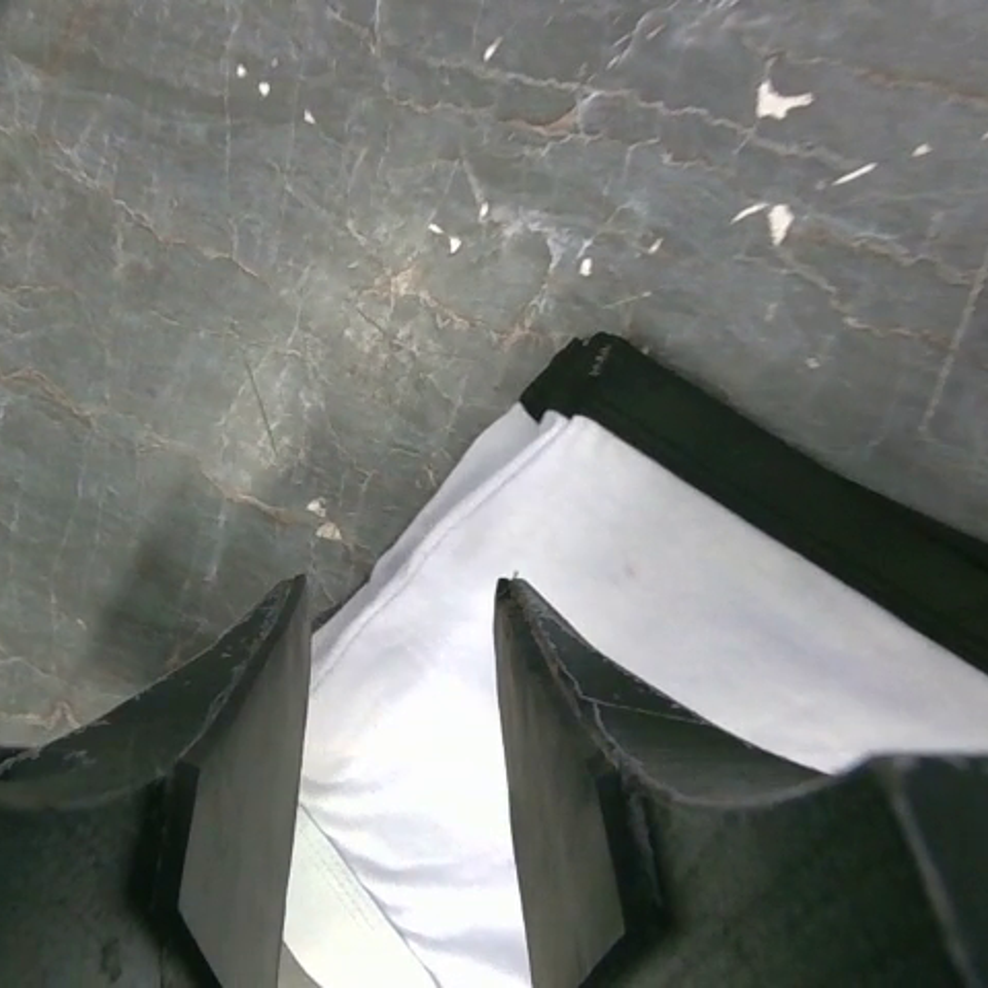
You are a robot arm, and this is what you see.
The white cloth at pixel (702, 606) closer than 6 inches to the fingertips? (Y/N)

Y.

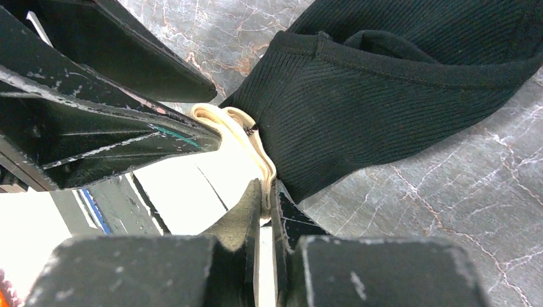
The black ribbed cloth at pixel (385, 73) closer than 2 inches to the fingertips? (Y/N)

N.

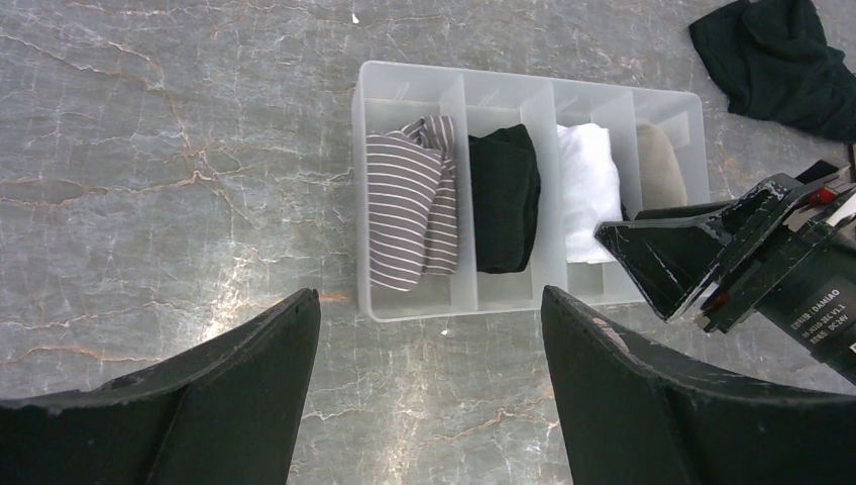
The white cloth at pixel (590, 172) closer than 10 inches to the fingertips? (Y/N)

Y.

